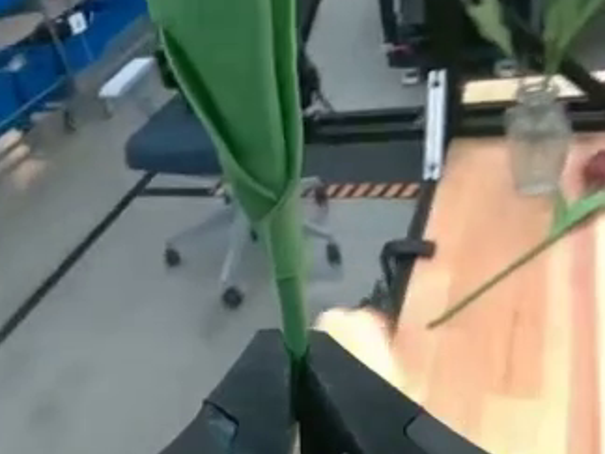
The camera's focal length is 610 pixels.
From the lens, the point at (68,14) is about 3.55 m away.
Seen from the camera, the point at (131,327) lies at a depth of 2.03 m.
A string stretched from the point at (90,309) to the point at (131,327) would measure 0.24 m.
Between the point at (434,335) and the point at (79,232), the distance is 2.32 m.
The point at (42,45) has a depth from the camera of 3.45 m.
